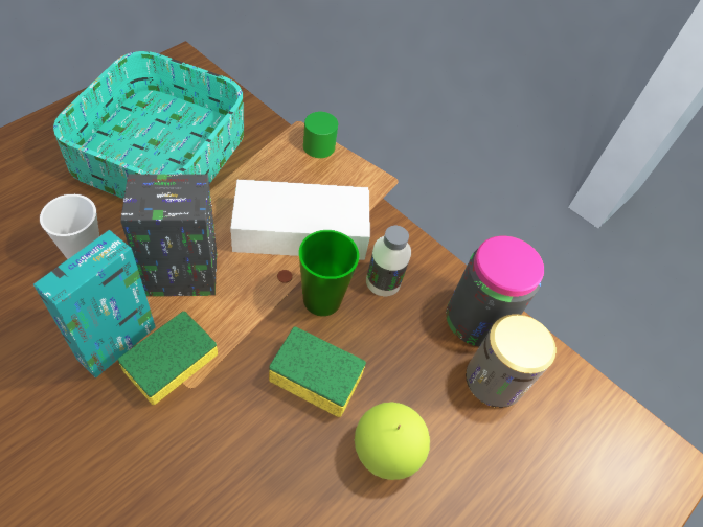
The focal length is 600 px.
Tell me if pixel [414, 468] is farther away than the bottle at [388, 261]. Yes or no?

No

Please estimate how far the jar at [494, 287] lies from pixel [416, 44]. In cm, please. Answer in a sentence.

It comes to 209.0 cm.

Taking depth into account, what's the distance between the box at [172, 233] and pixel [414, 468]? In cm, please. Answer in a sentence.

It's about 37.6 cm.

